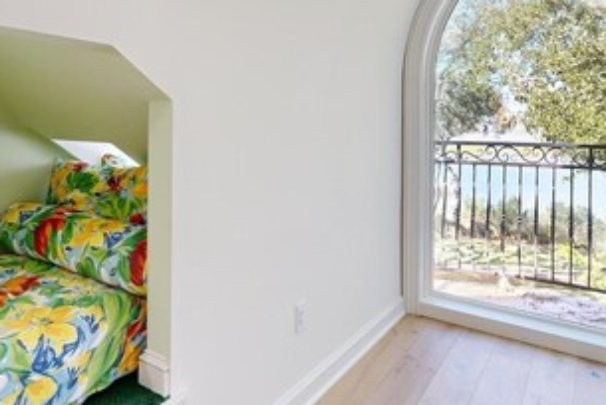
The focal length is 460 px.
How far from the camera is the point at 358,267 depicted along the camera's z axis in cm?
224

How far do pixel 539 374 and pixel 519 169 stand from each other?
972 mm

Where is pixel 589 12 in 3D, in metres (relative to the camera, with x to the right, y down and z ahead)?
(1.33, -0.92, 2.21)

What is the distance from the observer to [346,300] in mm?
2159

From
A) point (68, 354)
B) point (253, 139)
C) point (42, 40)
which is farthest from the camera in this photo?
point (253, 139)

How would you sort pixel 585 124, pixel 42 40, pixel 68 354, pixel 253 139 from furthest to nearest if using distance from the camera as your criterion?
pixel 585 124 > pixel 253 139 > pixel 68 354 > pixel 42 40

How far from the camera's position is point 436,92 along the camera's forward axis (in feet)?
8.51

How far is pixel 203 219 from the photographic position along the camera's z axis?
1.29m

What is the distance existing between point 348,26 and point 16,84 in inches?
52.6

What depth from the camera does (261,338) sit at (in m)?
1.62

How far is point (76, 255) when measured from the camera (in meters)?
1.49

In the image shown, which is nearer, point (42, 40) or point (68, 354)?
point (42, 40)

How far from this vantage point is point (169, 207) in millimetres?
1176

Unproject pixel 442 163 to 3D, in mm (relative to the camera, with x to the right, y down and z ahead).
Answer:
(763, -256, 2720)

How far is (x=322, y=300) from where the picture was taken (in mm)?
1962

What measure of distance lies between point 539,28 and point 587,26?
19cm

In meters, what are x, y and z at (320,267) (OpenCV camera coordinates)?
(0.05, 0.23, 1.92)

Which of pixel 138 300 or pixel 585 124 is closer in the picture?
pixel 138 300

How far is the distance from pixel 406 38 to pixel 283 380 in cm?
176

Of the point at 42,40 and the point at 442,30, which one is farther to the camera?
the point at 442,30

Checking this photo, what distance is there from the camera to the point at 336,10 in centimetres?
172

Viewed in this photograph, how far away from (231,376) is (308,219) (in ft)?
1.97

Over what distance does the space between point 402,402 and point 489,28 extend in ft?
5.96
